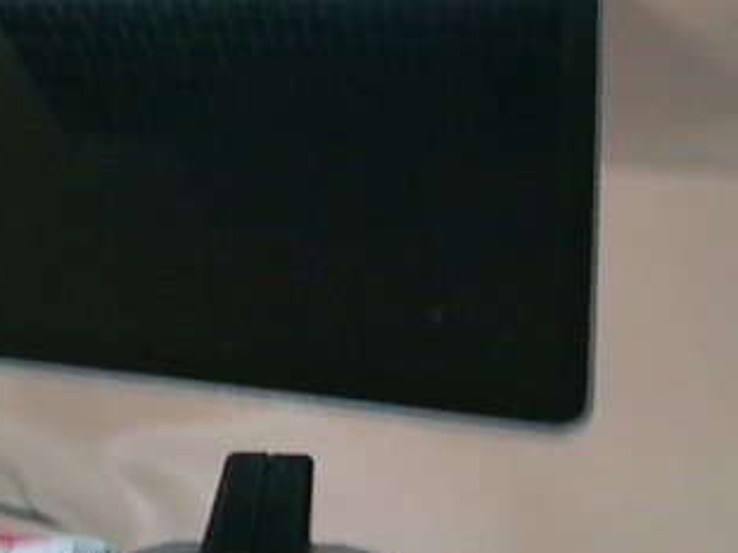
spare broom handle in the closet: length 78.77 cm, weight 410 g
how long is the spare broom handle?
the spare broom handle is 78.77 cm long.
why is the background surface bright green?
it's not green, it's a beige-pink colour
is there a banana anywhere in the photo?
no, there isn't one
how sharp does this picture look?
it's fairly soft and grainy, with blurry edges.
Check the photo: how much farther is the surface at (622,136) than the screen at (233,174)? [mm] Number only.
111
